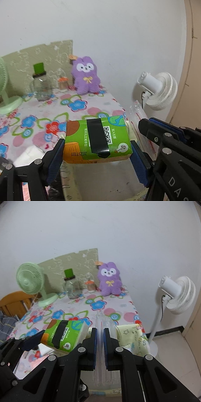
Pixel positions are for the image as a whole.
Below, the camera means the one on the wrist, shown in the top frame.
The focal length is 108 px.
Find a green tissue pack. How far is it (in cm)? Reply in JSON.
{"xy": [97, 139], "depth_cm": 10.9}
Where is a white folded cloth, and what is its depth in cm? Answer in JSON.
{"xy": [29, 156], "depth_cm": 22.1}
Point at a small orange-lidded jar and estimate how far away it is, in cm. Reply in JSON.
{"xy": [63, 83], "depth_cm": 53.5}
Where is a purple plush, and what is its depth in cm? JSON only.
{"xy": [86, 76], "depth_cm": 51.3}
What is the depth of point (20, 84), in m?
0.527
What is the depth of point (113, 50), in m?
0.588
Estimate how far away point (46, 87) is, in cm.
47.0
